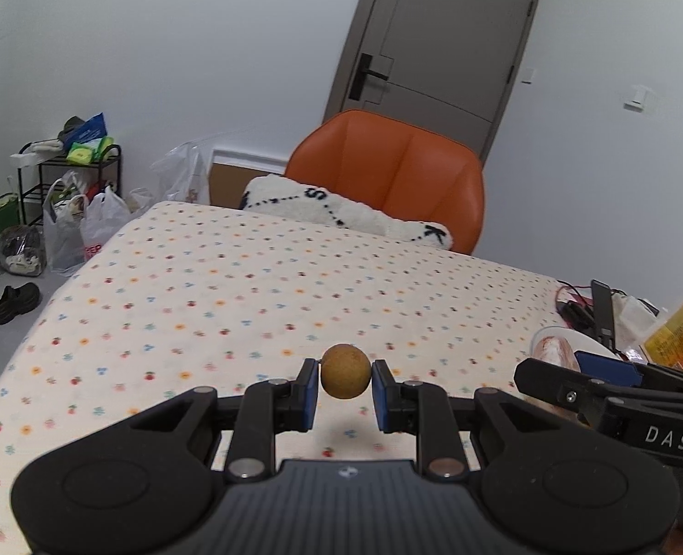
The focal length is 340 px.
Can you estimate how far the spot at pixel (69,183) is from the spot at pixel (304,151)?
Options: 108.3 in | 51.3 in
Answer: 51.3 in
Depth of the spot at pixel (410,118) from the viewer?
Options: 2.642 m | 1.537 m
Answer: 1.537 m
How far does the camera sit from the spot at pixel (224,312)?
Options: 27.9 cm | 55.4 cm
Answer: 27.9 cm
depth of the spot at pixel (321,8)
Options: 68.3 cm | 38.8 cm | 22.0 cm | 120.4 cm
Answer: 120.4 cm
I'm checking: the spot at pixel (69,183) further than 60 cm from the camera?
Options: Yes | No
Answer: Yes
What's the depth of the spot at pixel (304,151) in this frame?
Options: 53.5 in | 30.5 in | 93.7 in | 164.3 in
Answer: 30.5 in
